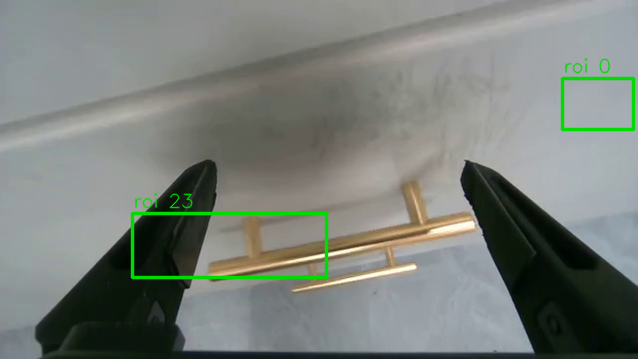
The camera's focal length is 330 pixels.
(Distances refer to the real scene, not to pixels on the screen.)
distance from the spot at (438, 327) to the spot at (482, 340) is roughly 6.8 cm
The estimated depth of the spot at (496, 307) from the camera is 51.5 cm.
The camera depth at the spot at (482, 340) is 50.5 cm.
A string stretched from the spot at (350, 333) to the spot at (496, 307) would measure 23.8 cm.
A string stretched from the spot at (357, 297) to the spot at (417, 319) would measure 10.1 cm.
